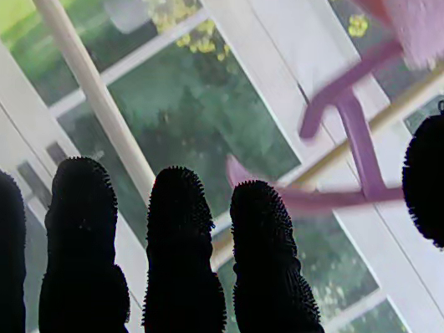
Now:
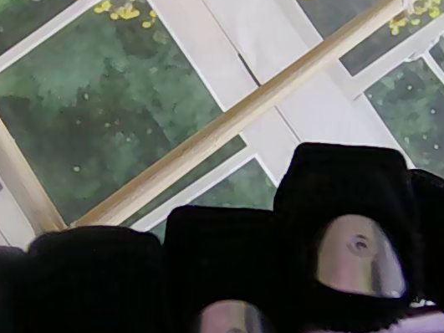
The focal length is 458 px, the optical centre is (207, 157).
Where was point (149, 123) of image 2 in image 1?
[219, 142]
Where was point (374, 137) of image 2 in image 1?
hidden
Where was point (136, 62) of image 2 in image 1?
[211, 89]
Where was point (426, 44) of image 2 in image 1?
out of view
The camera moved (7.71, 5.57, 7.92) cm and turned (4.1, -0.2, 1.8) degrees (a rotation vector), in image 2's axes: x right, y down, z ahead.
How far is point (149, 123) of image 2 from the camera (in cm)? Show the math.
In image 1: (219, 142)
Lens distortion: small
Corrected for the turn = (219, 142) rotated by (-4.1, 0.2, -1.8) degrees = (221, 174)
Parallax in x = 221 − 149 = 72 px
Pixels from centre = 221 − 207 = 14 px
Depth = (focal length × move right − pixels from centre × move ahead) / parallax = (458 × 7.71 − 14 × 7.92) / 72 = (3531.18 − 110.88) / 72 = 3420.3 / 72 = 47.5 cm
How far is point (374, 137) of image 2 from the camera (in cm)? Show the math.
In image 1: hidden, so can't triangulate
Depth ≈ 49.7 cm
